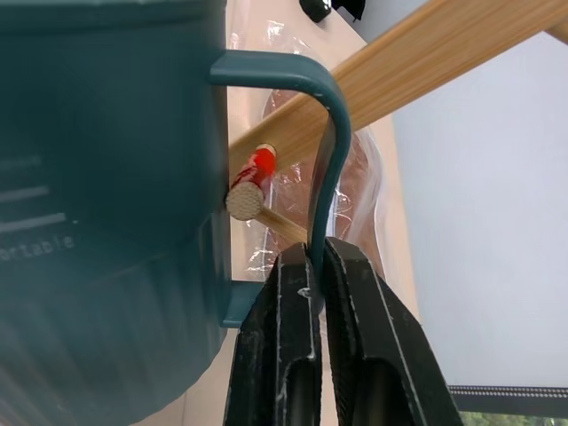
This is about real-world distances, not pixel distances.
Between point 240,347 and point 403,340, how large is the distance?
0.094 ft

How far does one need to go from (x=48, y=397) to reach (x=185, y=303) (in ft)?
0.126

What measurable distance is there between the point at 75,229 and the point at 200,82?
3.5 centimetres

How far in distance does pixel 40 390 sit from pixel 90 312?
0.027m

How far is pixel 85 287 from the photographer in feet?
0.224

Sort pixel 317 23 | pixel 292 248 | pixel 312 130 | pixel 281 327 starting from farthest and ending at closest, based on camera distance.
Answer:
1. pixel 317 23
2. pixel 312 130
3. pixel 292 248
4. pixel 281 327

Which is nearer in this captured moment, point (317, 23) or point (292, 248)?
point (292, 248)

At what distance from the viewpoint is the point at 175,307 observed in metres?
0.087

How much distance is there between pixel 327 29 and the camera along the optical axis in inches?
22.12

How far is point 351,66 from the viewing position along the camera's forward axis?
0.111 meters

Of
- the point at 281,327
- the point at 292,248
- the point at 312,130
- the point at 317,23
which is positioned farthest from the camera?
the point at 317,23

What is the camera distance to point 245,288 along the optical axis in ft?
0.376

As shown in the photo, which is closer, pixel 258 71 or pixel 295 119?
pixel 258 71

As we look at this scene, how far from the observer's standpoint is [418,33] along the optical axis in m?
0.098

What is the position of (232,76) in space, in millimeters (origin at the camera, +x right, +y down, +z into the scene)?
(-9, -25, 64)

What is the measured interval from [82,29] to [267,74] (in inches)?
1.20

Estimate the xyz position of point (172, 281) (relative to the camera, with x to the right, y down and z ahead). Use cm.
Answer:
(-2.5, 1.6, 8.2)

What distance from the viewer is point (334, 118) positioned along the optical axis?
7.0cm

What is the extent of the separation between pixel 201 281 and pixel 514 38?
107 millimetres

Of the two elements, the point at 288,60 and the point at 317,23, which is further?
the point at 317,23

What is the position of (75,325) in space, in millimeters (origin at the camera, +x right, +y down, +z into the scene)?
(-43, 24, 74)

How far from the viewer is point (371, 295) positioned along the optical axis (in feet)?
0.223

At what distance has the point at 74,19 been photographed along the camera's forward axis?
2.07 inches
